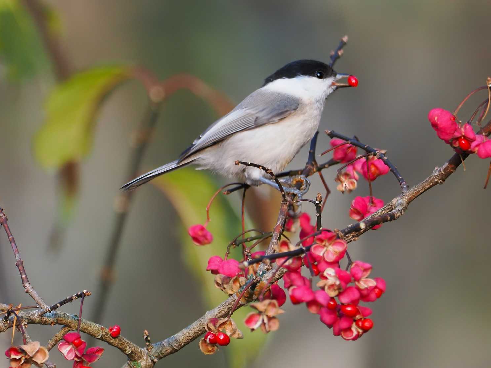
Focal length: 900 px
I'm curious how long the bird @ (261, 127) is. I need it in m.
approx. 0.137 meters
Find the true width of the bird @ (261, 127). I need it in m.
approx. 0.043 meters
Depth to the blurred green leaf @ (196, 258), please. I need it in m.
approx. 0.454 meters
